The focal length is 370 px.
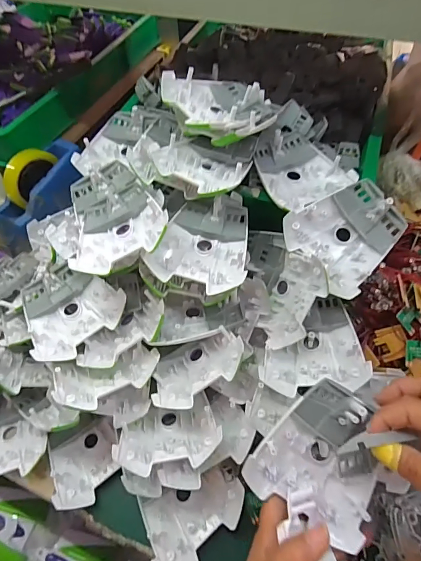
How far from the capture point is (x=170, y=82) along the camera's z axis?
0.38 m

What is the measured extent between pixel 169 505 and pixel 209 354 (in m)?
0.16

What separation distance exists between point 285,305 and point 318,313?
37mm

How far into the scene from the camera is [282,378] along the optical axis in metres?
0.38

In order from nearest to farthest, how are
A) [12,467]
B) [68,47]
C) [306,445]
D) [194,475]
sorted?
1. [306,445]
2. [194,475]
3. [12,467]
4. [68,47]

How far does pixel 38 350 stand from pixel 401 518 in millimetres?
382

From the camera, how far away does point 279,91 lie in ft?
1.65

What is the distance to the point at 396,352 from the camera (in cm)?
38.3

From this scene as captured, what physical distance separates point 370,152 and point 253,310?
24.8cm

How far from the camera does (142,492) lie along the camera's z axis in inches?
14.77

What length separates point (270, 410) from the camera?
0.38m

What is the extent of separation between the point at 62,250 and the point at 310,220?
269 mm

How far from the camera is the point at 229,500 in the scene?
39.2 centimetres

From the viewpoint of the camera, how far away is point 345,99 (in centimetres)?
51.2

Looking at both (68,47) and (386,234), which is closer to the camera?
(386,234)

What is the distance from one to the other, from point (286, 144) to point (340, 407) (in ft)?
0.97

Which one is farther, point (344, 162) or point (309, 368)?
point (344, 162)

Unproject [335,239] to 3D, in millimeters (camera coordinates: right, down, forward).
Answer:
(134, -45, 393)

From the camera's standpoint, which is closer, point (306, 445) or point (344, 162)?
point (306, 445)

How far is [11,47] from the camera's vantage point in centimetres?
76.1

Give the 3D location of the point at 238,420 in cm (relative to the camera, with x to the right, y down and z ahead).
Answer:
(2.8, 14.2, 39.6)

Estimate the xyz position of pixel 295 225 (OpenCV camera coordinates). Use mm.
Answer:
(89, -59, 384)

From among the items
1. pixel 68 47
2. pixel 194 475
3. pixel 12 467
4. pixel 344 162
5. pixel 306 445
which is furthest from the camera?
pixel 68 47
